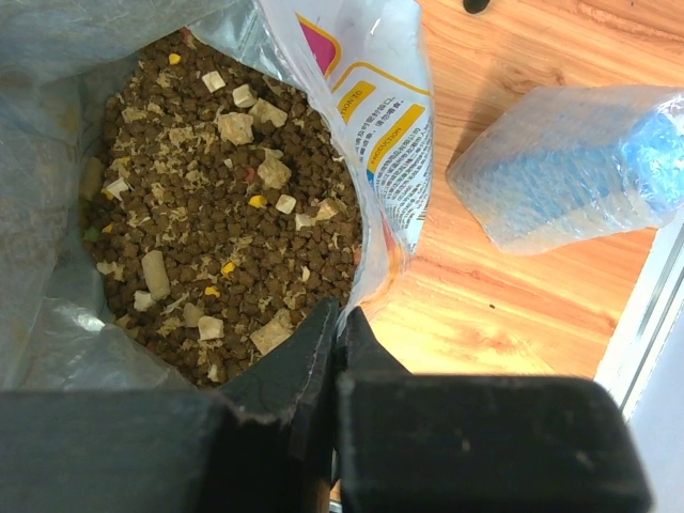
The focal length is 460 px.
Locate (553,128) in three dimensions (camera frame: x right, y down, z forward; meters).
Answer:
(0.125, -0.076, 0.266)

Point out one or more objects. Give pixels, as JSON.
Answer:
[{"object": "bag", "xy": [379, 96]}]

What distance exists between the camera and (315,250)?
0.878 ft

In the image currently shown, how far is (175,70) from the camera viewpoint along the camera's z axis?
28.3cm

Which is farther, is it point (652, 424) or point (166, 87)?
point (652, 424)

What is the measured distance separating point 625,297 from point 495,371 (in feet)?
0.460

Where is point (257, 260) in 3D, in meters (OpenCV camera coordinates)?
(-0.050, 0.002, 0.273)

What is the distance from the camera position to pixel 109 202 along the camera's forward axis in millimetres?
288

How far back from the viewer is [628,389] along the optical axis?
0.473 m

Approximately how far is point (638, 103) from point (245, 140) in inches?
8.41

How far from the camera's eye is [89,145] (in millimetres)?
285

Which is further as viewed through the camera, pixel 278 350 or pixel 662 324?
pixel 662 324

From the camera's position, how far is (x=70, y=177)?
0.263 meters

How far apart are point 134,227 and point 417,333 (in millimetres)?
259

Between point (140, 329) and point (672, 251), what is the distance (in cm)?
47.1

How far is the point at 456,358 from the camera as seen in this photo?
16.89 inches

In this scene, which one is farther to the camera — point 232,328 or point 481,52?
point 481,52

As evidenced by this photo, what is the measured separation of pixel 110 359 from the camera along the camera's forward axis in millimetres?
225
